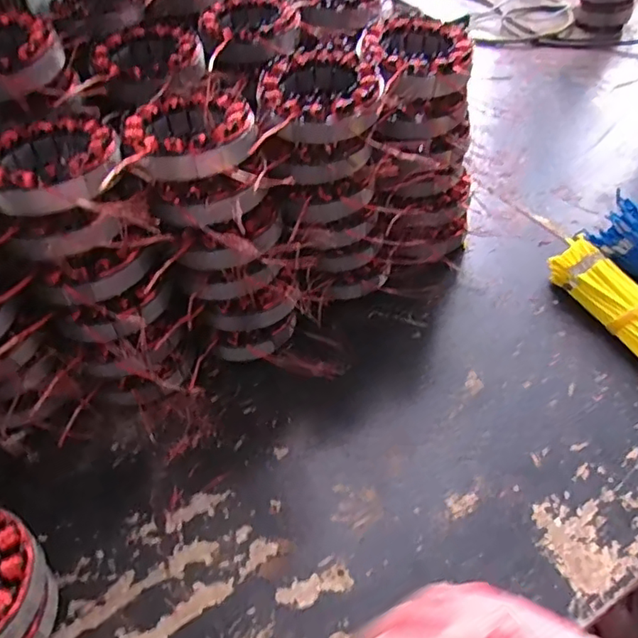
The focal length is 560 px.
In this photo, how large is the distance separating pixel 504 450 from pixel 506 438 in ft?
0.04

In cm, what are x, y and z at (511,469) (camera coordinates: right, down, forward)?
(13.3, 10.5, 38.5)

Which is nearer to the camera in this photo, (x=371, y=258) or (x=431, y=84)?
(x=431, y=84)

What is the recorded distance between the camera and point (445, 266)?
520 millimetres

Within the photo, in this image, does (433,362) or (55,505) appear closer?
(55,505)

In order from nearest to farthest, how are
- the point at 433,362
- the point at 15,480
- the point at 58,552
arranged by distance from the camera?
the point at 58,552
the point at 15,480
the point at 433,362

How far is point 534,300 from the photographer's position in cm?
49.6

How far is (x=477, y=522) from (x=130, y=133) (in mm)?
337

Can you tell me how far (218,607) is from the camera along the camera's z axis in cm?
33.0

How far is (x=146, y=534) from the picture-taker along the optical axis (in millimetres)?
362

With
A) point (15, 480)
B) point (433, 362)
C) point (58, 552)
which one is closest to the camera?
point (58, 552)

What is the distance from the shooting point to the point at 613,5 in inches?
34.36

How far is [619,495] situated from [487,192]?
345 mm

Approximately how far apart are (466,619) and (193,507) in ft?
0.64

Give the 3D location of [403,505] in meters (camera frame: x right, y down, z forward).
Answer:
(0.057, 0.125, 0.371)

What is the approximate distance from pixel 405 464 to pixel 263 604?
0.13m

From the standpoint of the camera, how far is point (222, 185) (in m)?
0.36

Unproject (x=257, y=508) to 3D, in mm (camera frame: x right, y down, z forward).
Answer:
(-41, 127, 373)

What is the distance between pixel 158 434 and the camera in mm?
411

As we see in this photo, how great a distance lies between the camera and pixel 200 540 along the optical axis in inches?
14.12

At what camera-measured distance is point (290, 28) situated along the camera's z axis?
1.544 ft

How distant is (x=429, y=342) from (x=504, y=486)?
5.39 inches

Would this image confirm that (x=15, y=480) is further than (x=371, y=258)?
No
